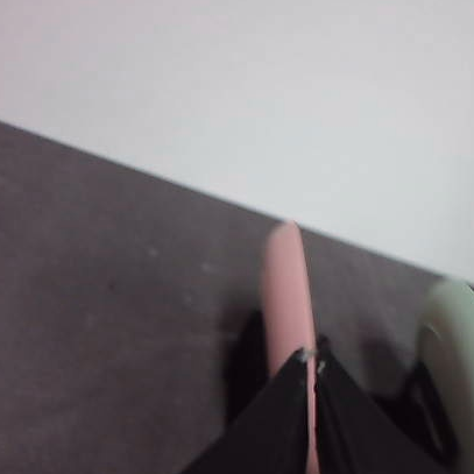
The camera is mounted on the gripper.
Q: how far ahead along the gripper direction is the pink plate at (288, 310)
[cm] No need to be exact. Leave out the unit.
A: 19
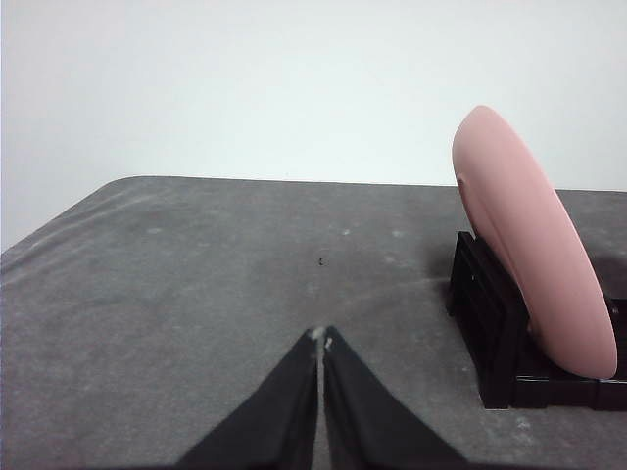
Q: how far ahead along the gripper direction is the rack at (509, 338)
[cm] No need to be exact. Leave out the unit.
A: 14
